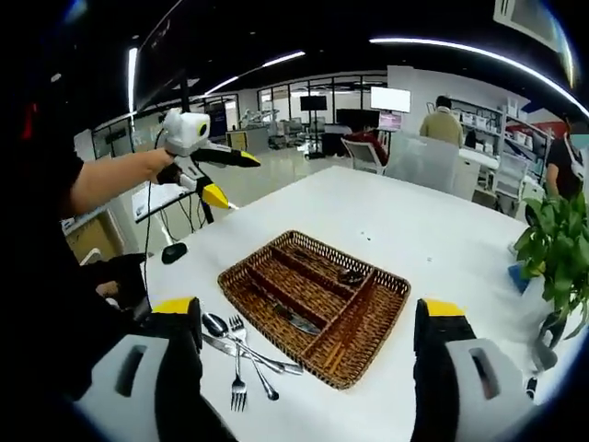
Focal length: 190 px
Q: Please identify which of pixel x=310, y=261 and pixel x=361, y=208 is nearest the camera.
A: Pixel x=310, y=261.
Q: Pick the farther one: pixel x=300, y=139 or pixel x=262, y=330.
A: Pixel x=300, y=139.
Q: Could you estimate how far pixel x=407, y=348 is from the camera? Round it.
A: 27 centimeters.
